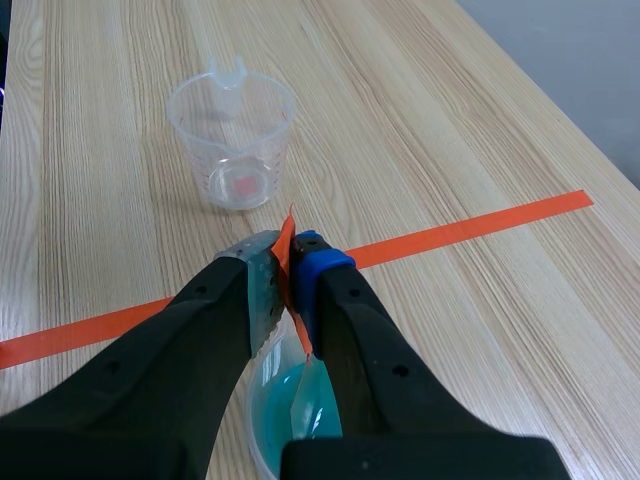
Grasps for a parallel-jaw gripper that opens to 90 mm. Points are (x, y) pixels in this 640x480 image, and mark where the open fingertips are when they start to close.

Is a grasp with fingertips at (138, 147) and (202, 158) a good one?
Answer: No

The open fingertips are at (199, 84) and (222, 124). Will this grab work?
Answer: Yes

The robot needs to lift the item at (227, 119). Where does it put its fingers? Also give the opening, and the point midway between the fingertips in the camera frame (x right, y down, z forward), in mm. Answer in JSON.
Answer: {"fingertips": [[155, 119], [215, 130]], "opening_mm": 50, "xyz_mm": [-114, -92, 317]}

